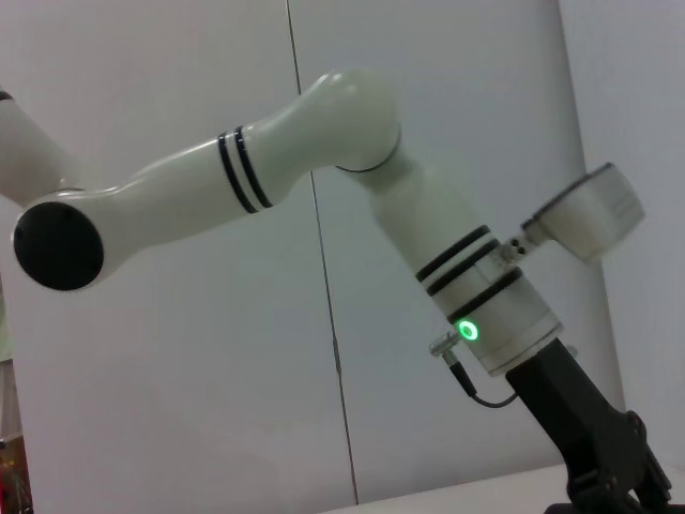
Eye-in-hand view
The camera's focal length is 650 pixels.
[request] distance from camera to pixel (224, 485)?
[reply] 0.834 m.
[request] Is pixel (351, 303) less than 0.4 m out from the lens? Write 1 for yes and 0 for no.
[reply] 0
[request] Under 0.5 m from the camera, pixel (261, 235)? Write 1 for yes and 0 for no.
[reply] 0
